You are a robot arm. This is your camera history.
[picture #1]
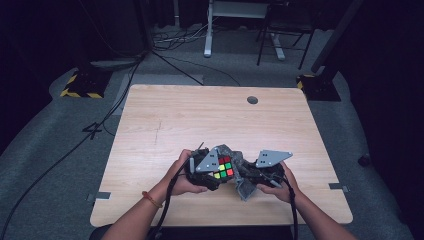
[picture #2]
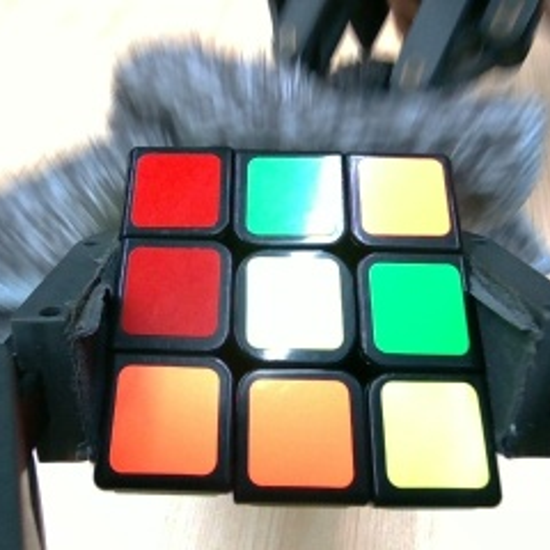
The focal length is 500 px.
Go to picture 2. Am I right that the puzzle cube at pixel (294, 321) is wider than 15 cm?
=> no
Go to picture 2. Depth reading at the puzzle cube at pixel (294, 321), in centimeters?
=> 8.8 cm
